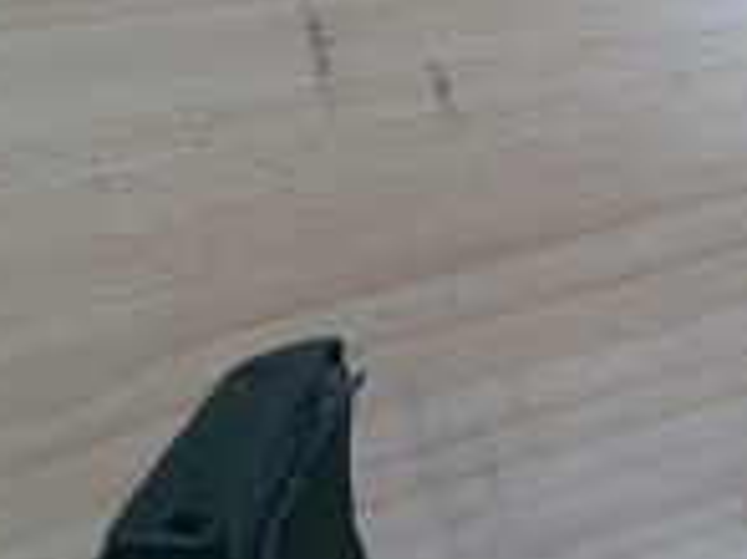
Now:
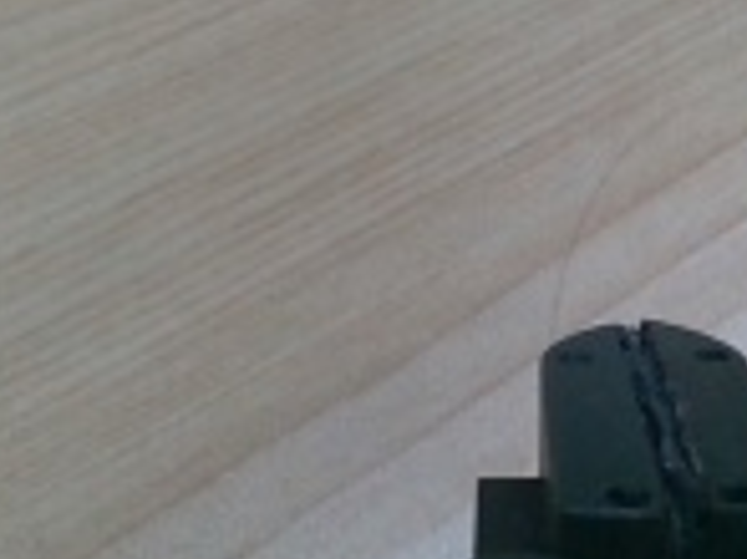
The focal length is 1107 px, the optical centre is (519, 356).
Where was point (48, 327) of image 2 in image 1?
[509, 105]
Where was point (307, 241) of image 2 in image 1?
[713, 96]
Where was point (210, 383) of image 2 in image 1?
[628, 165]
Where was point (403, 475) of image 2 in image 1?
out of view
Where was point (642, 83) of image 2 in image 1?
out of view
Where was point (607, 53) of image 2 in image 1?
out of view
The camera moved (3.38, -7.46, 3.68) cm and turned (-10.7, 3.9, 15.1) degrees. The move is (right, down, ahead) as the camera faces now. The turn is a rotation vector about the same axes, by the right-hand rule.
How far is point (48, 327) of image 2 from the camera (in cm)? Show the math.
Match in image 1: (509, 105)
Lens distortion: small
Without the rotation = (509, 105) rotated by (10.7, -3.9, -15.1) degrees = (333, -102)
Parallax in y = -102 - 327 = -429 px
Pixels from centre = -102 - 356 = -458 px
Depth = (focal length · move down - pixels from centre · move ahead) / parallax = (1107 · (-7.46) - (-458) · 3.68) / (-429) = (-8258.22 - (-1685.44)) / (-429) = -6572.78 / (-429) = 15.3 cm
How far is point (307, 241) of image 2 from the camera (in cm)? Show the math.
Match in image 1: (713, 96)
Lens distortion: small
Without the rotation = (713, 96) rotated by (10.7, -3.9, -15.1) degrees = (540, -165)
Parallax in y = -165 - 241 = -406 px
Pixels from centre = -165 - 356 = -521 px
Depth = (focal length · move down - pixels from centre · move ahead) / parallax = (1107 · (-7.46) - (-521) · 3.68) / (-406) = (-8258.22 - (-1917.28)) / (-406) = -6340.94 / (-406) = 15.6 cm
